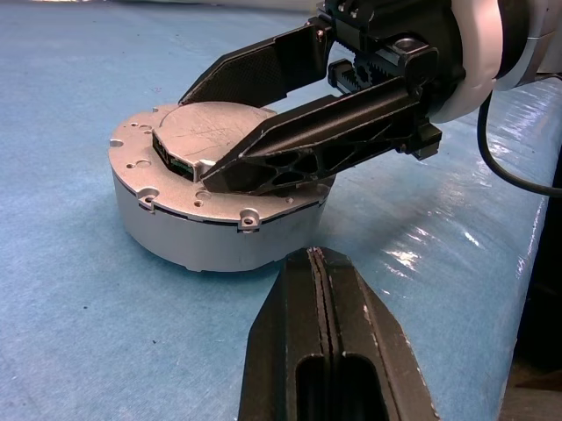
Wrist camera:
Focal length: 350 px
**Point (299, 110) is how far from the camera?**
About 4.2 inches.

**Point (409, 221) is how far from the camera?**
About 7.8 inches.

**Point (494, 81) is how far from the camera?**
About 4.8 inches.

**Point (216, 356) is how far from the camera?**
About 4.3 inches.

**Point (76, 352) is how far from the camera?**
About 4.0 inches.

